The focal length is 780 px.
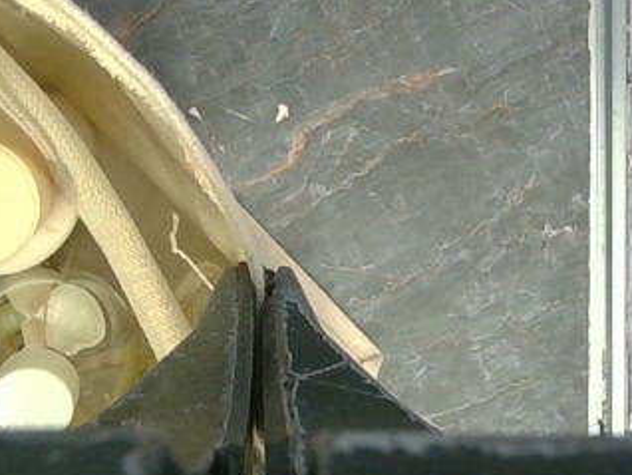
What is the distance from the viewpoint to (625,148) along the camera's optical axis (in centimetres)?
49.1

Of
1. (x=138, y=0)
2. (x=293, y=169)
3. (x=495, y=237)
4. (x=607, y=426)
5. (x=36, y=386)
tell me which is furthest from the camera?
(x=607, y=426)

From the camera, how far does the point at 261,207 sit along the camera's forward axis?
0.436 m

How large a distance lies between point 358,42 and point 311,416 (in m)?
0.368

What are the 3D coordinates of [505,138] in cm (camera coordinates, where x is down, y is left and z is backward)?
(-5.8, -11.0, -45.7)

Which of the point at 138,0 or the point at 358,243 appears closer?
the point at 138,0

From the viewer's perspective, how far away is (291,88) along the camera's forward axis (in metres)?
0.424

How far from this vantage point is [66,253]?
31.3cm

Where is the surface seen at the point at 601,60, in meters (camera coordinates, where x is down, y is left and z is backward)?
(-0.104, -0.167, -0.461)

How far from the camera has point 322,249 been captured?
0.449 m

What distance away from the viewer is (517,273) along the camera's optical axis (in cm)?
47.9

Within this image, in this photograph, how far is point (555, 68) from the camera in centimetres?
45.4

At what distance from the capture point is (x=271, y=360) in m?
0.099

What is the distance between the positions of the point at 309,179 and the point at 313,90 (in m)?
0.050

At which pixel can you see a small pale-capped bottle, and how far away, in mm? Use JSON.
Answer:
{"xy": [34, 388], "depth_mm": 266}

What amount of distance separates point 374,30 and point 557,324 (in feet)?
0.706

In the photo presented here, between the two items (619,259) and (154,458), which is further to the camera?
(619,259)

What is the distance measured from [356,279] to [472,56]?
0.470ft
